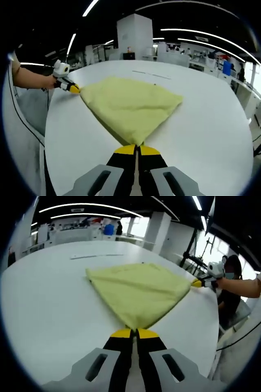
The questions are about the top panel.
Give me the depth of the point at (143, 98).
Roughly 21.5 cm from the viewpoint.
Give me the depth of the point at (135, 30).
Roughly 213.2 cm from the viewpoint.
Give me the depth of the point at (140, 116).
Roughly 16.4 cm from the viewpoint.
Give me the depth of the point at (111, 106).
Roughly 19.9 cm from the viewpoint.
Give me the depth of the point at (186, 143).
Roughly 11.8 cm from the viewpoint.
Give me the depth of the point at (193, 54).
Roughly 413.1 cm from the viewpoint.
